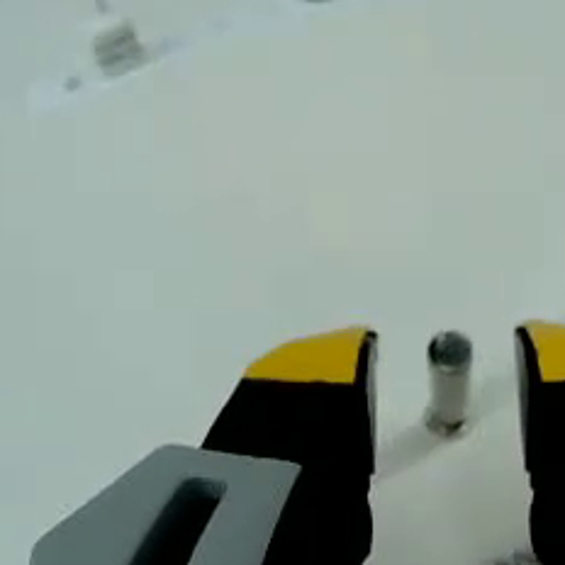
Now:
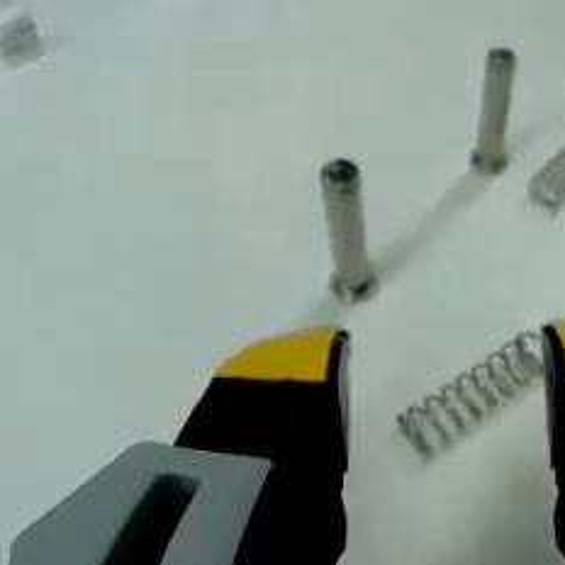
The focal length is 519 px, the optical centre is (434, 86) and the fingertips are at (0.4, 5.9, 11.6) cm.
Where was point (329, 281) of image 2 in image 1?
[425, 417]
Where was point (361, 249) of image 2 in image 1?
[461, 405]
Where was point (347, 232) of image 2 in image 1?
[449, 395]
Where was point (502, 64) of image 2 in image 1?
out of view
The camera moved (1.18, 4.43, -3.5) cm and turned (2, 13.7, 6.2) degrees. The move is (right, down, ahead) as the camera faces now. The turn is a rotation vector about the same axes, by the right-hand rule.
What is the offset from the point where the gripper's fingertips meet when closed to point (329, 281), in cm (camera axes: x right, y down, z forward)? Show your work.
Match in image 1: (425, 417)
Lens distortion: too large to triangulate
Depth ≈ 18.0 cm
Right of the camera ≈ -3.9 cm
Down from the camera ≈ 7.2 cm
Offset = (right, down, depth) - fingertips = (-3.9, 7.2, 18.0) - (0.4, 5.9, 11.6) = (-4.3, 1.3, 6.4) cm
If I closed now, would that point be between the fingertips? no
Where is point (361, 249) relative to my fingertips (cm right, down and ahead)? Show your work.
Match in image 1: (461, 405)
Lens distortion: too large to triangulate
Depth ≈ 16.3 cm
Right of the camera ≈ -2.4 cm
Down from the camera ≈ 5.3 cm
Offset = (right, down, depth) - fingertips = (-2.4, 5.3, 16.3) - (0.4, 5.9, 11.6) = (-2.8, -0.6, 4.7) cm
If I closed now, would that point be between the fingertips? no
